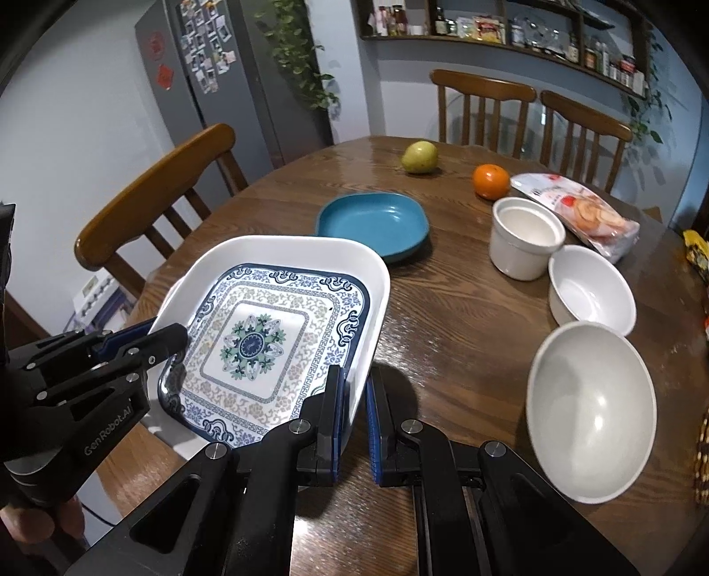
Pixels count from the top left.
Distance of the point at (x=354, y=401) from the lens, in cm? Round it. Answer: I'd say 12 centimeters.
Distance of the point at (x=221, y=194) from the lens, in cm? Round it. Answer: I'd say 139 centimeters.
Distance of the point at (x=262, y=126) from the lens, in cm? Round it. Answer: I'd say 95 centimeters.
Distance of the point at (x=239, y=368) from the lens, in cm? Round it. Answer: I'd say 14 centimeters.
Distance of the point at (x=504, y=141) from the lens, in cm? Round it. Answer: I'd say 98 centimeters.
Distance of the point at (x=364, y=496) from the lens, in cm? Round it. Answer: I'd say 17 centimeters.
